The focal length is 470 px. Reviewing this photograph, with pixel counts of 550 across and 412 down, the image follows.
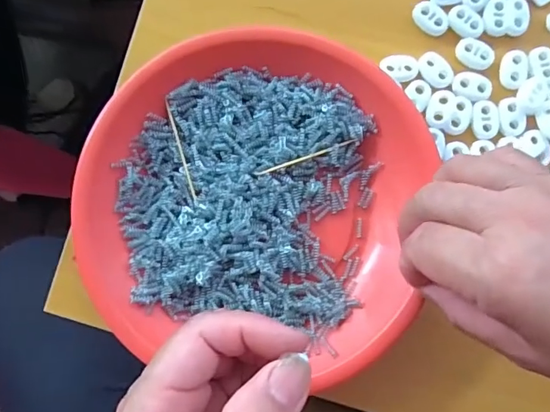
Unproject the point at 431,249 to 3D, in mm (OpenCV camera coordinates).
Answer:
(64, 18, 192)

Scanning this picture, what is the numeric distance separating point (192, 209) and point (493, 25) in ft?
0.674

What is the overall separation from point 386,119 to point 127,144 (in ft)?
0.473

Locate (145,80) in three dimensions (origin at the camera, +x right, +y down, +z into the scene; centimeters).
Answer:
(-7.1, -6.9, 25.7)

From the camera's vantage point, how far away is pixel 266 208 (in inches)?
10.35

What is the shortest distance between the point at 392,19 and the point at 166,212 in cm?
17.7

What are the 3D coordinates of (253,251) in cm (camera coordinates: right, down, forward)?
(-1.2, 2.5, 26.1)

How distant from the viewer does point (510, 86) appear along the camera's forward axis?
27.1 cm

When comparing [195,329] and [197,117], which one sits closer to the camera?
[195,329]

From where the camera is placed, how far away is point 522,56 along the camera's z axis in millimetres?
271

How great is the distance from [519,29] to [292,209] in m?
0.168

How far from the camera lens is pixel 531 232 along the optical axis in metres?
0.168

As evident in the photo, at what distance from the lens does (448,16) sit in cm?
27.6

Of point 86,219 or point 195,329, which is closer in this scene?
point 195,329

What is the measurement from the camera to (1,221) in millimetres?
555

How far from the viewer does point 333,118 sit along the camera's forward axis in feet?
0.858

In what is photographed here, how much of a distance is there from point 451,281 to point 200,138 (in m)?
0.154

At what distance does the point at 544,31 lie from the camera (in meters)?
0.276

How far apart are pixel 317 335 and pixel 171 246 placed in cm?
9.4

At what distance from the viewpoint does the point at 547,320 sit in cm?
16.2

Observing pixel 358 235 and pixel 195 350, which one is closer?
pixel 195 350
